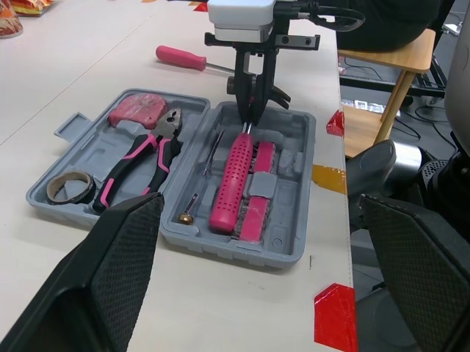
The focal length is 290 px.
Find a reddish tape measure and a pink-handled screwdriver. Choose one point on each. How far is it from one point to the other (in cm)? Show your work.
Reddish tape measure: at (139, 111), depth: about 34.9 cm
Pink-handled screwdriver: at (181, 57), depth: about 45.6 cm
Gap across the image: about 11.3 cm
Depth gap = 45.6 - 34.9 = 10.7 cm
Total distance = sqrt(gap across the image^2 + depth gap^2) = sqrt(11.3^2 + 10.7^2) = 15.6 cm
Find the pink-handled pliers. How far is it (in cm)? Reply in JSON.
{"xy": [139, 158], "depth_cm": 29.2}
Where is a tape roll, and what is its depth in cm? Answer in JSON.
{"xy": [71, 188], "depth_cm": 27.8}
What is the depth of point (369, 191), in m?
0.43
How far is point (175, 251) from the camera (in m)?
0.24
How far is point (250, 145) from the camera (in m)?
0.30
